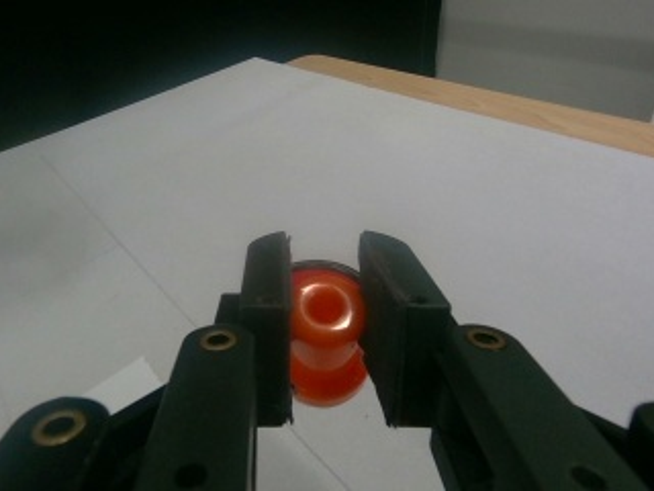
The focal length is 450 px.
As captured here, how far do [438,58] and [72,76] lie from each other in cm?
139.1

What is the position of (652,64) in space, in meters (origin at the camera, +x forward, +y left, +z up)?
(1.325, -0.906, 0.506)

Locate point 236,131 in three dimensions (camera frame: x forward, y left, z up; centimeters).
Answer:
(40.4, 8.4, 10.5)

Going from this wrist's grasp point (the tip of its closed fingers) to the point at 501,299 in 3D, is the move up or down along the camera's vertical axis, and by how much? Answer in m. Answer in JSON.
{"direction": "down", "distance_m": 0.020}

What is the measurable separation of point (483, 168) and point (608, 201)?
0.077 metres

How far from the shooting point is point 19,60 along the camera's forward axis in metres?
0.522

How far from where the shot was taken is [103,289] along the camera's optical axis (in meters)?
0.253

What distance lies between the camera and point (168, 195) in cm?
32.8

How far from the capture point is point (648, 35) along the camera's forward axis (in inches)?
50.91

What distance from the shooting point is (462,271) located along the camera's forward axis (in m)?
0.247

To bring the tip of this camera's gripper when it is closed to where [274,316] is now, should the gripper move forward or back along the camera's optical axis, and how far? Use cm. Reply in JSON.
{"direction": "back", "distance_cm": 3.9}

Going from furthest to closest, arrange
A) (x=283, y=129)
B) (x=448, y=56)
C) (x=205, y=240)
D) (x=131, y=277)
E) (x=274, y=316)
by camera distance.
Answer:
(x=448, y=56) > (x=283, y=129) > (x=205, y=240) > (x=131, y=277) > (x=274, y=316)

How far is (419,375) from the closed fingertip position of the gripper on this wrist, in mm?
42

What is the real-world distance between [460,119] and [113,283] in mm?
302

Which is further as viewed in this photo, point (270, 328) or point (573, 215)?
point (573, 215)

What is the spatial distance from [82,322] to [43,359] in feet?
0.088

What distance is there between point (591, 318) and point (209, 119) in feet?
1.173

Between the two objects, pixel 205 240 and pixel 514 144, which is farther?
pixel 514 144

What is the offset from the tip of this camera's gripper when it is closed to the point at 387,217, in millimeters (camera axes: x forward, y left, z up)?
(175, -40, 24)

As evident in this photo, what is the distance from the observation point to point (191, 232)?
0.956 feet

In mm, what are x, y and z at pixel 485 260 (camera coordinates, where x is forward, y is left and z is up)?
(251, -86, -8)

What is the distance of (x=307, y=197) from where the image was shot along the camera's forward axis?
1.026 ft

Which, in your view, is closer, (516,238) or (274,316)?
(274,316)

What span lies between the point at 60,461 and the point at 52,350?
8.12 inches

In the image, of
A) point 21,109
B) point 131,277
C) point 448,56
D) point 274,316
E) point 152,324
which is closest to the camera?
point 274,316

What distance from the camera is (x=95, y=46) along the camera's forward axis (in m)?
0.595

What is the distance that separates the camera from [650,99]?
1370 mm
